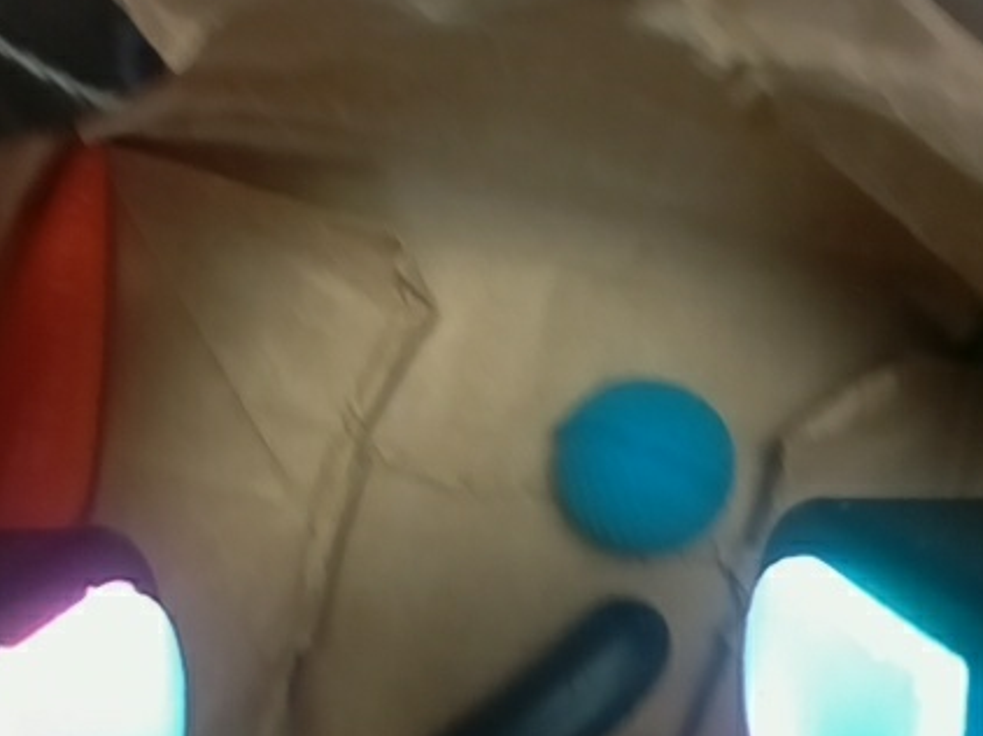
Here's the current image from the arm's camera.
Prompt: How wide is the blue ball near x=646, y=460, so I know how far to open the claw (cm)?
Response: roughly 3.9 centimeters

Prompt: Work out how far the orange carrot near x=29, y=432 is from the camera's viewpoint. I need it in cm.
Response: The orange carrot near x=29, y=432 sits about 17.5 centimeters away.

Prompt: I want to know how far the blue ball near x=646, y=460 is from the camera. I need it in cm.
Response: Looks like 16.5 centimeters.

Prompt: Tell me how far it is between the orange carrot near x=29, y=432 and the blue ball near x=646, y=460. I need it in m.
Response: The distance is about 0.140 meters.

